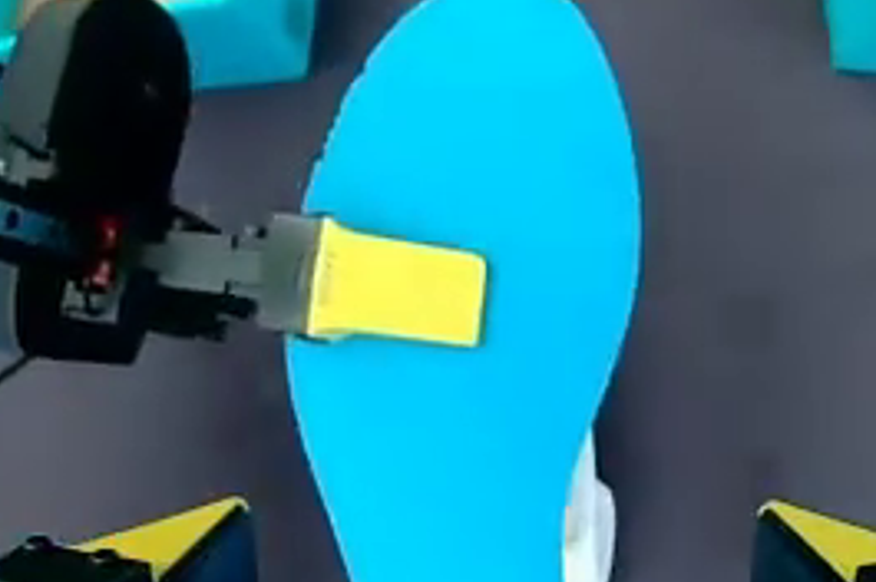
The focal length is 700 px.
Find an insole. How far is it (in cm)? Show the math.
Pixel: (477, 140)
Endpoints: (290, 358), (602, 394)
Apparent size = √((602 − 290)² + (394 − 358)²) = 314 px
True size ≈ 7.7 cm
Depth = focal length × true size ÷ apparent size = 700 × 7.7 ÷ 314 = 17.2 cm
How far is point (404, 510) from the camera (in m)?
0.166
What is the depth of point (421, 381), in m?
0.165
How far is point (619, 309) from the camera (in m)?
0.167
